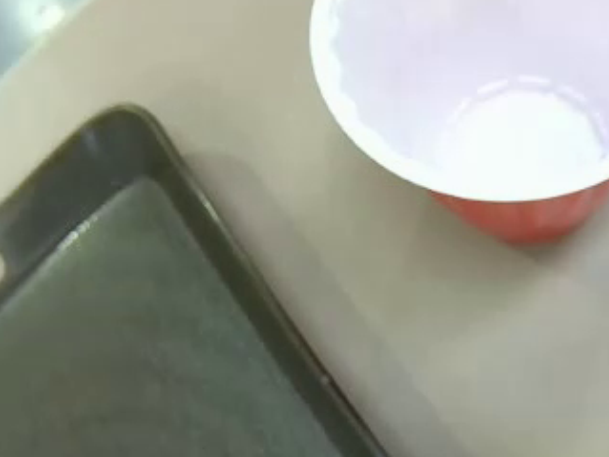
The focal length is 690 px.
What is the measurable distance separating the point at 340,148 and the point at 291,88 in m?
0.035

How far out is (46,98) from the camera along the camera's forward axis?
0.304m

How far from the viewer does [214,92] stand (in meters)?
0.285

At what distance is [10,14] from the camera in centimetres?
141.8

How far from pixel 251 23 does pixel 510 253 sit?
0.489ft

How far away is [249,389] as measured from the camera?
23.8cm

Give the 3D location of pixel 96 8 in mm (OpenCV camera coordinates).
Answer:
(-103, -106, 317)

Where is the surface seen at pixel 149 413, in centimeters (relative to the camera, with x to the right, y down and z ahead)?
(-5.8, 6.7, 24.3)

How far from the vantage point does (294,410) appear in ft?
0.760

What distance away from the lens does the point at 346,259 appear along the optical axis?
9.85 inches

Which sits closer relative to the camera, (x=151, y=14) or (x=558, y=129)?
(x=558, y=129)

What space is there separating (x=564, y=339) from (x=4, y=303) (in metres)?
0.220

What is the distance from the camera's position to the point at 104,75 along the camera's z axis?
301 mm

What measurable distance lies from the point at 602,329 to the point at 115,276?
0.181 meters

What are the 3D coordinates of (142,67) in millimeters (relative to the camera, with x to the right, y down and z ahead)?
(-73, -71, 298)

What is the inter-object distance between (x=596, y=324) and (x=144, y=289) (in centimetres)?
16.5

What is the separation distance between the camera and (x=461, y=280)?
0.237 meters

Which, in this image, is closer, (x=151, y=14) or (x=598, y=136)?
(x=598, y=136)

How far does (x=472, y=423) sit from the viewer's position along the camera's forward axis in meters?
0.222

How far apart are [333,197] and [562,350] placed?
0.100 m
